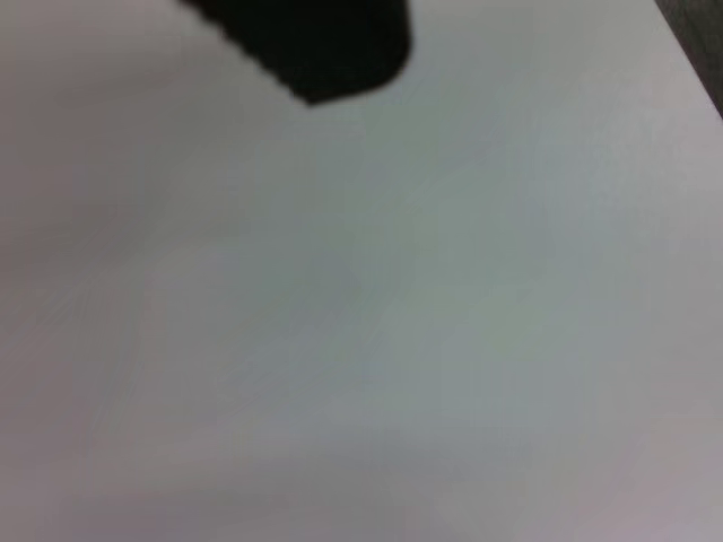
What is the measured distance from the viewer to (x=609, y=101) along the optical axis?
0.808 ft

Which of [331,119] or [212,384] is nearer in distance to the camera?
[212,384]

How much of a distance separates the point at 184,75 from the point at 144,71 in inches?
0.60

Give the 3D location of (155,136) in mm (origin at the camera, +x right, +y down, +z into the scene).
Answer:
(-71, -50, 246)

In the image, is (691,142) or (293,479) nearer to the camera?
(293,479)

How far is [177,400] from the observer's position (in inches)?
8.29

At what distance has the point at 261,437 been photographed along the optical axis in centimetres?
20.6

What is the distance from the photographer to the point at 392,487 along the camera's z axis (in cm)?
20.0

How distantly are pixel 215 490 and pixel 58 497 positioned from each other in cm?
4.5

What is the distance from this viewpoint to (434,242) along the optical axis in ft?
0.75

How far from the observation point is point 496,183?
0.772ft

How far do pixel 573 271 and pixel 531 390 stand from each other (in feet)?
0.14

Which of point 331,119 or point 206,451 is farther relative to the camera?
point 331,119

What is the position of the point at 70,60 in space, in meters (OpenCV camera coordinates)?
(-0.105, -0.080, 0.258)

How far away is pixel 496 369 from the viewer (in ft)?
0.69

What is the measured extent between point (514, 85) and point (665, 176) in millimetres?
61

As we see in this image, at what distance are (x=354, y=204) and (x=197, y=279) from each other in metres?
0.06

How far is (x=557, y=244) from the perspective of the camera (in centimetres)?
22.7

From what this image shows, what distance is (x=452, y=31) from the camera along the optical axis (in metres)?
0.26

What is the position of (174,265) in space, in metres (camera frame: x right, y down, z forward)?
(-0.059, -0.003, 0.227)
